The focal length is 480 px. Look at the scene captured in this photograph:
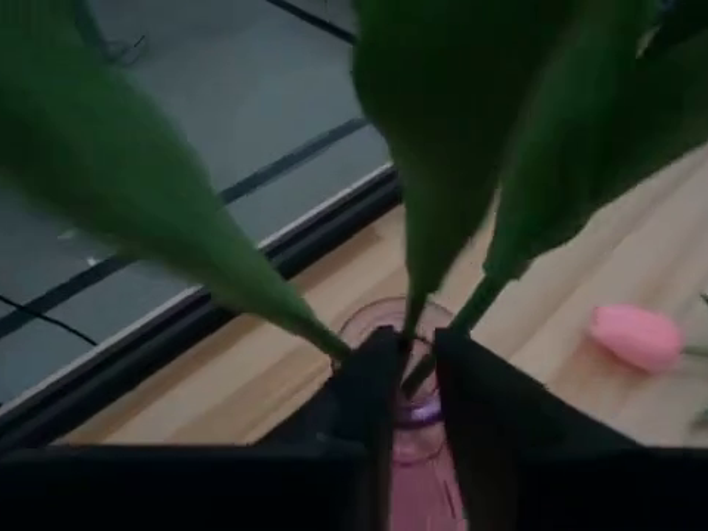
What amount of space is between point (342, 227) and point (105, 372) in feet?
0.535

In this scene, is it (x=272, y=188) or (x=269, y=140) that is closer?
(x=272, y=188)

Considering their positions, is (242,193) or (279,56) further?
(279,56)

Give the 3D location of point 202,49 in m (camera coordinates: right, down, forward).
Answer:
(-0.701, -1.007, 2.261)

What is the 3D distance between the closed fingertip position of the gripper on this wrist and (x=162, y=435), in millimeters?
198

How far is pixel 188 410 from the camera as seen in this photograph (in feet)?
0.859

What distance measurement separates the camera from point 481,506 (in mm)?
76

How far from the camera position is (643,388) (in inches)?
9.72

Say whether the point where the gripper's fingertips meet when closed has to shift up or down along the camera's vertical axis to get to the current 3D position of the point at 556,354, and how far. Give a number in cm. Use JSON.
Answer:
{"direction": "down", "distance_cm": 3.1}

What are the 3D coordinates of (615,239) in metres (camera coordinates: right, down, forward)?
(0.177, -0.017, 0.313)

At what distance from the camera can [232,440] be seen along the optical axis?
0.250 metres

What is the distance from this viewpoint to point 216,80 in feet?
6.832

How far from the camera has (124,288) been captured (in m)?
1.496

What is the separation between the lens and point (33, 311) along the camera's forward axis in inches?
57.14

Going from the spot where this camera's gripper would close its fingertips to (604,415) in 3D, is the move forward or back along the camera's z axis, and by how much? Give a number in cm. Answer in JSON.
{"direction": "forward", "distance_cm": 13.1}

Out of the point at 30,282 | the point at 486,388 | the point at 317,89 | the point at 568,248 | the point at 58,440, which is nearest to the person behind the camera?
the point at 486,388

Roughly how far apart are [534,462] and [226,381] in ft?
0.779

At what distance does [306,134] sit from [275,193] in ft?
0.995

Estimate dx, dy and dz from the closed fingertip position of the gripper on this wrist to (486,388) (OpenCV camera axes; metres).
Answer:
(0.005, -0.001, -0.034)

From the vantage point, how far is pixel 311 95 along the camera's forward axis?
6.447 ft

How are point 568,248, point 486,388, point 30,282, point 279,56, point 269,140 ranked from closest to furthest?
point 486,388, point 568,248, point 30,282, point 269,140, point 279,56

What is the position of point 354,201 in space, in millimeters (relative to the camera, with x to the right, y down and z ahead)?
(1, -44, 328)

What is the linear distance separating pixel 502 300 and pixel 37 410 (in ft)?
0.864

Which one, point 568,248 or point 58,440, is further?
point 568,248

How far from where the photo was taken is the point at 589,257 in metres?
0.305

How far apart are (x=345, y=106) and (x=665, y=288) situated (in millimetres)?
1746

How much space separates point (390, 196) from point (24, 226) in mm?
1754
